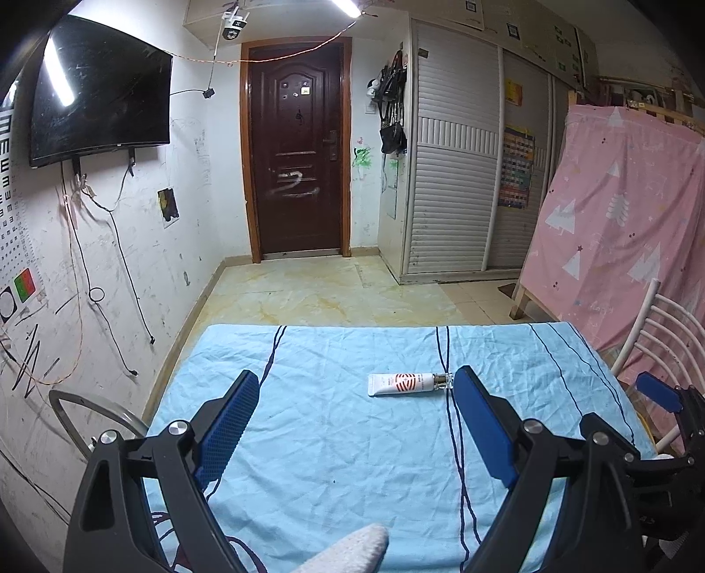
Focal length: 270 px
- What's the distance from my viewpoint to the spot at pixel (309, 226), in m?
= 2.36
- From the viewpoint of this shot, is the dark door @ (300, 168) under 4 meters away? True or false?
= true
- The spot at pixel (324, 245) closer than the light blue tablecloth @ (335, 450)? True or false?
= false
- Give the depth of the spot at pixel (304, 169) relative to the camera. Measure in m.
= 2.10
- Tell me how far into the scene the spot at pixel (336, 167) sits, measured from the camera. Measure in m.
= 2.12
- which one closer to camera, the spot at pixel (432, 141) or the spot at pixel (291, 431)?
= spot at pixel (291, 431)
- Give me the direct distance from the light blue tablecloth @ (335, 450) to the dark door @ (300, 168). Measure in m.
= 2.30
- depth of the spot at pixel (198, 249)
Measure in m.
= 1.73
